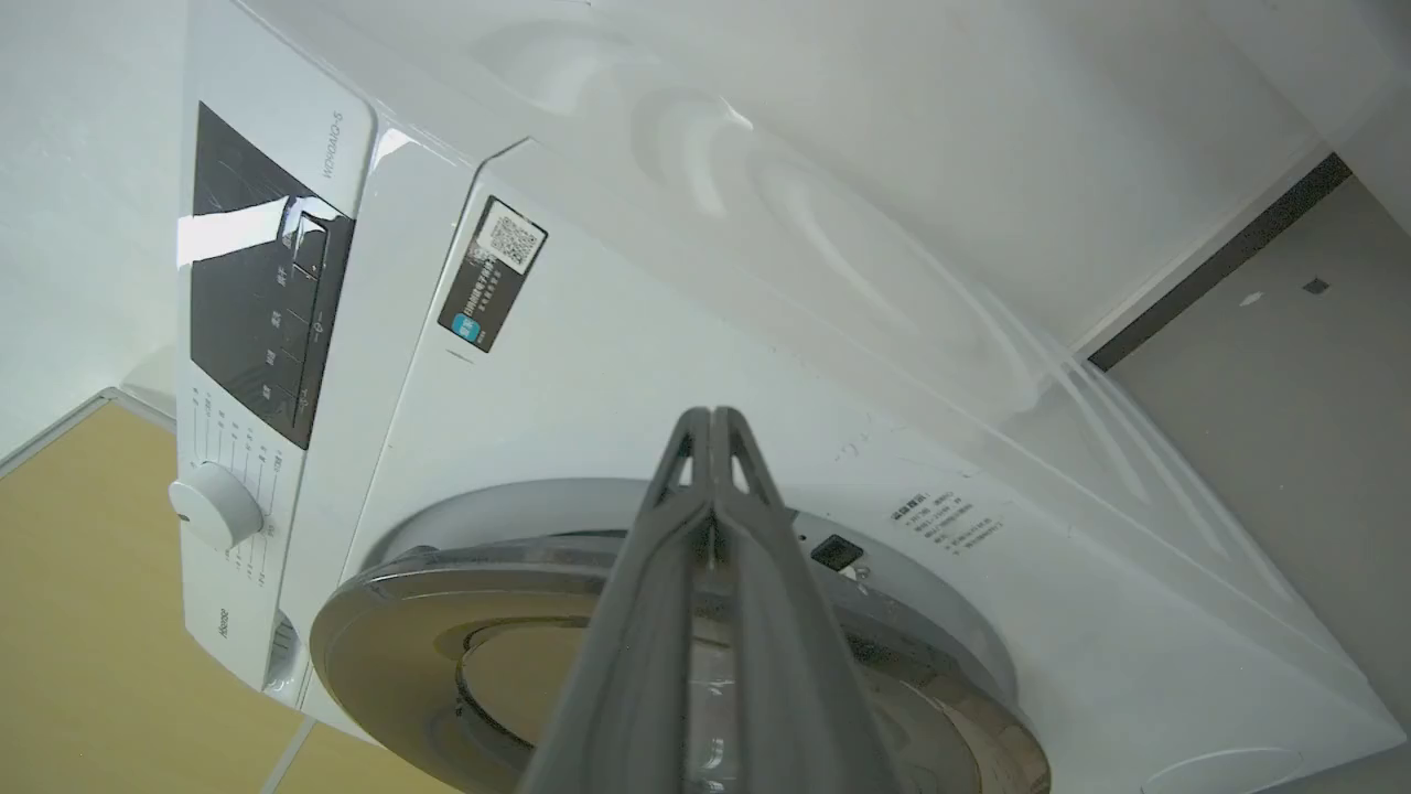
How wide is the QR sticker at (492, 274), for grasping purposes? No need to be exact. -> Looks like 26 millimetres.
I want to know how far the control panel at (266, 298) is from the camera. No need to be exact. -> That's 249 millimetres.
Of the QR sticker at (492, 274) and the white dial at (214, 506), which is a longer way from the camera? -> The white dial sits farther back.
